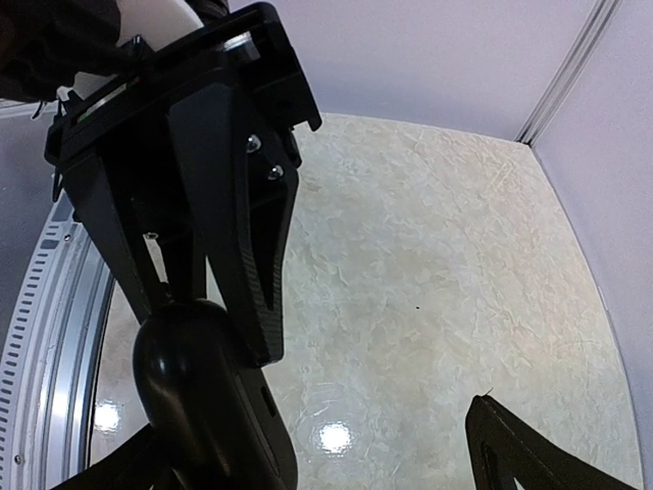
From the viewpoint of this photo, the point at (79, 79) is 8.8 cm away.
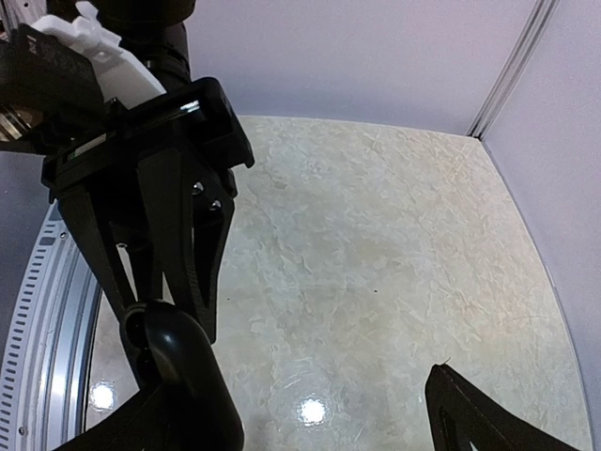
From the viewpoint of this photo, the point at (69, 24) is 6.3 cm away.
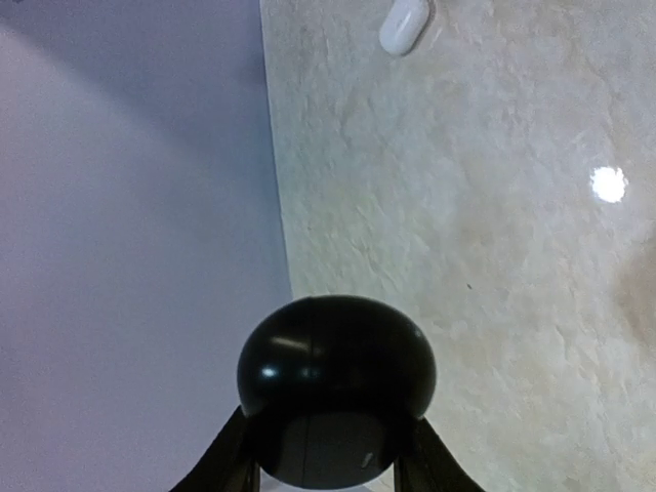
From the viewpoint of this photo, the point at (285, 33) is 49.4 cm away.
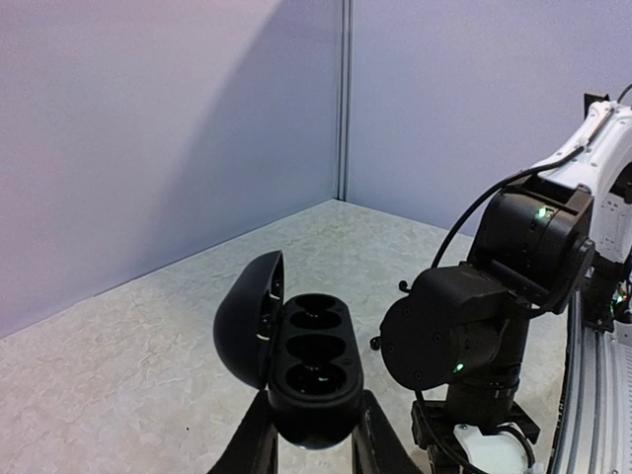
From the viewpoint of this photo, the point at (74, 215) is 47.9 cm away.
